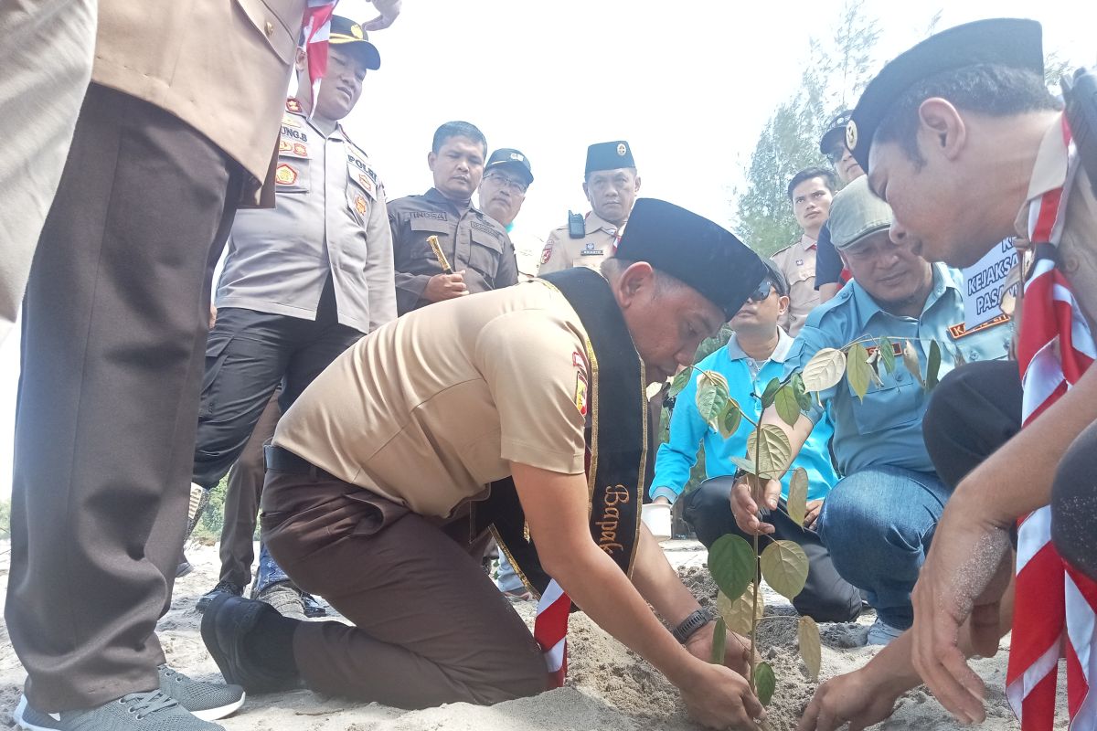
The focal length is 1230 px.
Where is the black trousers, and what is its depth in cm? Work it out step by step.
Position in the image: (258, 375)
Endpoints: (192, 478), (330, 279)
Span in pixels = √((330 - 192)² + (478 - 279)²) = 242 px
Physical span ≈ 57.1 cm
Depth = focal length × physical span / span in pixels = 1230 × 57.1 / 242 = 290.2 cm
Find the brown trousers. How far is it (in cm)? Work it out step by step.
Position in the image: (394, 599)
Endpoints: (264, 494), (521, 696)
Span in pixels = √((521 - 264)² + (696 - 494)²) = 327 px
Physical span ≈ 58.6 cm
Depth = focal length × physical span / span in pixels = 1230 × 58.6 / 327 = 220.4 cm
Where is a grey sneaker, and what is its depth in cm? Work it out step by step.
Position in the image: (201, 695)
Endpoints: (160, 681), (238, 707)
Span in pixels = √((238 - 160)² + (707 - 681)²) = 82 px
Physical span ≈ 13.6 cm
Depth = focal length × physical span / span in pixels = 1230 × 13.6 / 82 = 204.0 cm
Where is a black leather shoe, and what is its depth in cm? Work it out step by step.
Position in the image: (237, 641)
Endpoints: (214, 599), (272, 692)
Span in pixels = √((272 - 214)² + (692 - 599)²) = 110 px
Physical span ≈ 20.0 cm
Depth = focal length × physical span / span in pixels = 1230 × 20.0 / 110 = 223.6 cm
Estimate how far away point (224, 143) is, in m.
1.94
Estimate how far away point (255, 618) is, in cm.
226.2
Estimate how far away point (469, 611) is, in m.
2.21
